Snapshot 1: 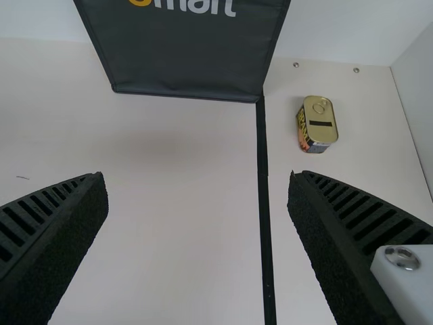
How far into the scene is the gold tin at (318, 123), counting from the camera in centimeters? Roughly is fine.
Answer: 47 centimetres
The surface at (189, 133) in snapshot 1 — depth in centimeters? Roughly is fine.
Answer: 50 centimetres
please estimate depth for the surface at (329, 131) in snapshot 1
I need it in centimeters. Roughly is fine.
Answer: 46 centimetres
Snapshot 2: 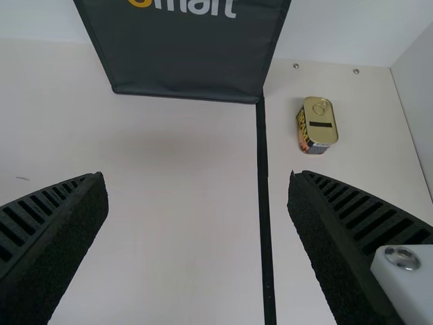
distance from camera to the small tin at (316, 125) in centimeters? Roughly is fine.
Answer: 47 centimetres
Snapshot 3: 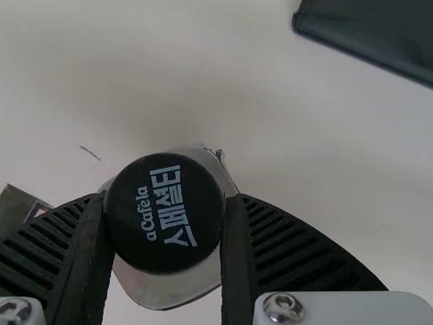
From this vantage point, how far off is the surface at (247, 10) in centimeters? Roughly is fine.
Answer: 35 centimetres
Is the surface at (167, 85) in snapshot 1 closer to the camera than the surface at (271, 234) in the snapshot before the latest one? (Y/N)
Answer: N
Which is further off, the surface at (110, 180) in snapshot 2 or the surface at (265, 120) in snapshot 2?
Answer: The surface at (265, 120) in snapshot 2
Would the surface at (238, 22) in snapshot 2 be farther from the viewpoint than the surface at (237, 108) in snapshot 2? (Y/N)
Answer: N
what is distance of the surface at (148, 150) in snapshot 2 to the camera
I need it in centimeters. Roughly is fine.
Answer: 48 centimetres
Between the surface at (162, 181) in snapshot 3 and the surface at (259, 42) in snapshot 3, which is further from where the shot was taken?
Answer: The surface at (259, 42) in snapshot 3
